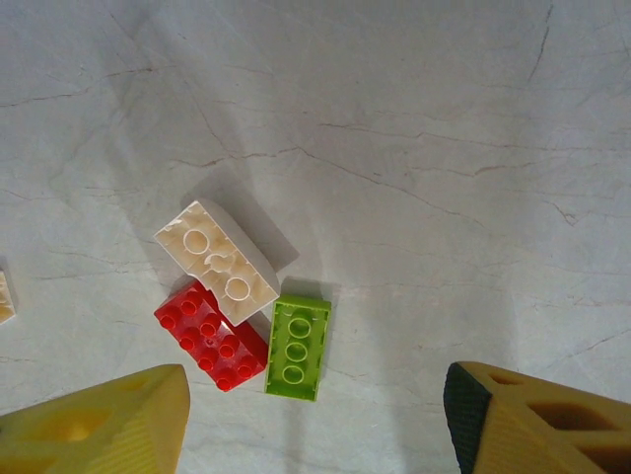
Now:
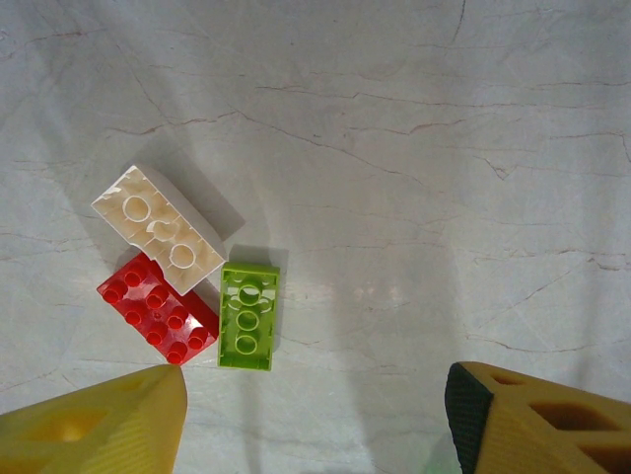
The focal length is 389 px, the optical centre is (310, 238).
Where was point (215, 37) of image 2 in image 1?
[280, 74]
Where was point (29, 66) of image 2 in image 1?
[102, 100]
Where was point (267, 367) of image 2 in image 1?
[313, 398]
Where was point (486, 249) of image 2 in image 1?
[548, 295]
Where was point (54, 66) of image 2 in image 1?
[125, 100]
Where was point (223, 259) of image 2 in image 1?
[276, 294]
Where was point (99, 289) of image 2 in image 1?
[156, 314]
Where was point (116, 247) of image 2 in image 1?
[173, 272]
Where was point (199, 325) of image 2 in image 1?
[249, 354]
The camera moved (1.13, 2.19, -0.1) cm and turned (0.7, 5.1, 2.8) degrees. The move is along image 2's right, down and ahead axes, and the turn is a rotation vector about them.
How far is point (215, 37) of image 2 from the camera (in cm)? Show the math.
Match in image 1: (280, 74)
Lens distortion: small
With the camera's turn undone = (280, 74) rotated by (-0.7, -5.1, -2.8) degrees = (237, 80)
Parallax in y = 80 - 37 = 43 px
Pixels from centre = 80 - 238 = -158 px
Depth = (focal length * move down - pixels from centre * move ahead) / parallax = (389 * 2.19 - (-158) * (-0.1)) / 43 = (851.91 - 15.8) / 43 = 836.11 / 43 = 19.4 cm
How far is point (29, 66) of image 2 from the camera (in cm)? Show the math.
Match in image 1: (102, 100)
Lens distortion: small
With the camera's turn undone = (102, 100) rotated by (-0.7, -5.1, -2.8) degrees = (49, 110)
Parallax in y = 110 - 66 = 44 px
Pixels from centre = 110 - 238 = -128 px
Depth = (focal length * move down - pixels from centre * move ahead) / parallax = (389 * 2.19 - (-128) * (-0.1)) / 44 = (851.91 - 12.8) / 44 = 839.11 / 44 = 19.1 cm
